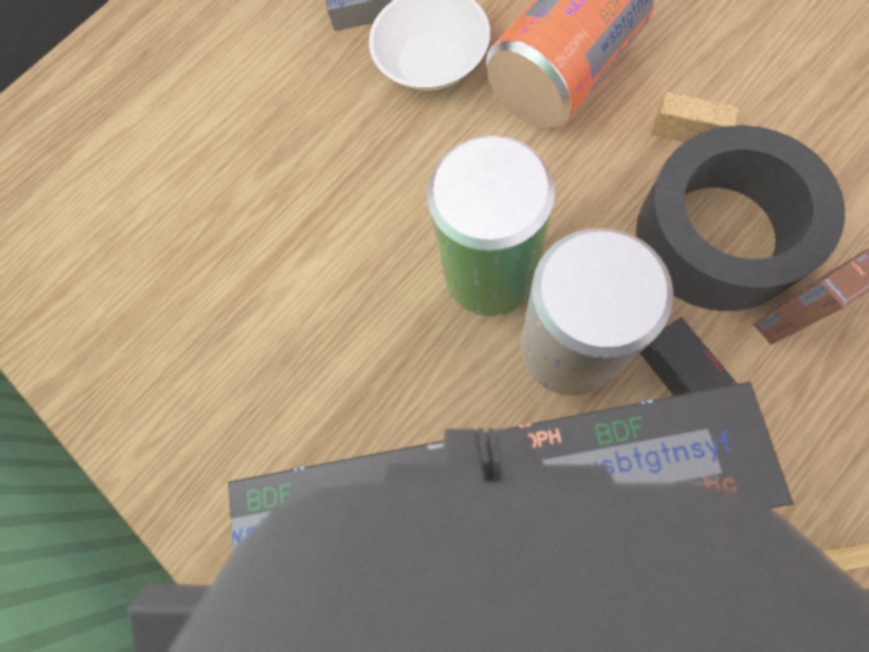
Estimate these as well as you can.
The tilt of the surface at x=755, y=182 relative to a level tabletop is 90°.
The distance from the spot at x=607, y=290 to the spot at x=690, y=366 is 11.5 cm.
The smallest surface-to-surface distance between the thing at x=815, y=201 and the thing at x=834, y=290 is 0.6 cm.
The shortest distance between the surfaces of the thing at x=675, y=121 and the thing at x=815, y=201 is 1.3 cm.
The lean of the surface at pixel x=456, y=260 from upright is 0°.
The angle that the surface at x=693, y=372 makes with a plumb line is 90°.
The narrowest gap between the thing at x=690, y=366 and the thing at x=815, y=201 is 2.3 cm.
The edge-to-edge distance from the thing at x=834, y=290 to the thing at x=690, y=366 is 4.7 cm.
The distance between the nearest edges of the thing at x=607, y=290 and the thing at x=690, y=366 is 1.1 cm.
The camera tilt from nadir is 17°.
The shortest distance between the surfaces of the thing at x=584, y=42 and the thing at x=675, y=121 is 4.2 cm.
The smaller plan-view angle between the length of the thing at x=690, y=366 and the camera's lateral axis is 57°.
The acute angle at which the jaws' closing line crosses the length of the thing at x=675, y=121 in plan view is 19°.
